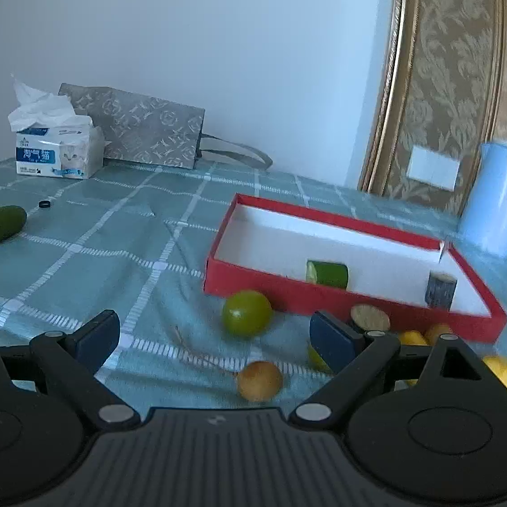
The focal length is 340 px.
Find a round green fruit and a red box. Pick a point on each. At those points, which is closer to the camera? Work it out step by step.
Round green fruit: pixel (246, 313), depth ≈ 22.4 cm
Red box: pixel (353, 222), depth ≈ 42.5 cm
Comparison: 22.4 < 42.5
Closer: round green fruit
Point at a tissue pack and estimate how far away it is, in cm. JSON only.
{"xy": [56, 155], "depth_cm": 47.1}
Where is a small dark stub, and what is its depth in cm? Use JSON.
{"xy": [439, 290], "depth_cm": 29.8}
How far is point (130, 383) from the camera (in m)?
0.180
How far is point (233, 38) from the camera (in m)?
0.777
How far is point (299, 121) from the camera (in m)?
0.849
